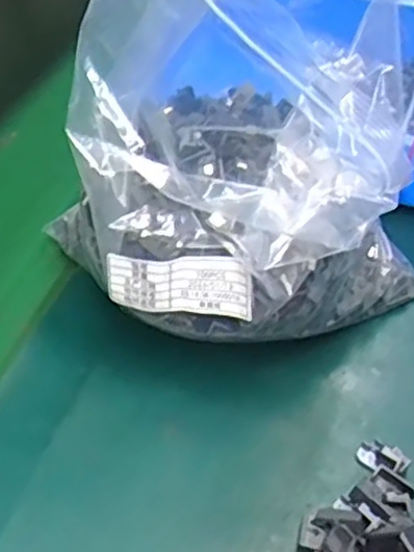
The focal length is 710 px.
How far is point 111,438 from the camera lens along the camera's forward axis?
0.385 meters

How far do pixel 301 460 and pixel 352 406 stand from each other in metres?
0.046

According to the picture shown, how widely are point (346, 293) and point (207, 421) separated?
0.106 m

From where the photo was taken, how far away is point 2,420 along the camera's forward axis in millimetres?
387

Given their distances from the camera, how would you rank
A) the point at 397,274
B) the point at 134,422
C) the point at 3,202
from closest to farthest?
1. the point at 134,422
2. the point at 397,274
3. the point at 3,202

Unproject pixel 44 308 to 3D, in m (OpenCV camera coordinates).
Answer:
(-0.101, 0.020, 0.442)

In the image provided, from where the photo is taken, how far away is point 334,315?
409mm

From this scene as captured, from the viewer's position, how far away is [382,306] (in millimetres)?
445

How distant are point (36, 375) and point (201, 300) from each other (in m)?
0.116

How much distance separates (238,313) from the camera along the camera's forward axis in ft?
1.152

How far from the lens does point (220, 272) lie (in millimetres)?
349

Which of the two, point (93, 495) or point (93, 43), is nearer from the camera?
point (93, 43)

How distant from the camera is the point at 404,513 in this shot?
0.360 m

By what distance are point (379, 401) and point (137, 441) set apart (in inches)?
5.44

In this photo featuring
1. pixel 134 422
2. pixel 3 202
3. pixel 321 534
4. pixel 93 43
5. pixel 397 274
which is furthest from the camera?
pixel 3 202

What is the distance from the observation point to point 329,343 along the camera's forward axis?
1.434 feet

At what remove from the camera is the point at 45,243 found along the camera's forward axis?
0.490 m

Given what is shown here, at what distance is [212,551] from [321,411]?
0.325ft

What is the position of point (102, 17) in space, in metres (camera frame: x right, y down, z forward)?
(-0.046, -0.113, 0.304)

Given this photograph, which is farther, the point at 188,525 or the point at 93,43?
the point at 188,525

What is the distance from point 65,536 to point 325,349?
0.595 feet

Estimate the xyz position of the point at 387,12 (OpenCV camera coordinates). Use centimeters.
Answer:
(9.0, -13.2, 35.3)

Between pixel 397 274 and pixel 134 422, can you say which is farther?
pixel 397 274
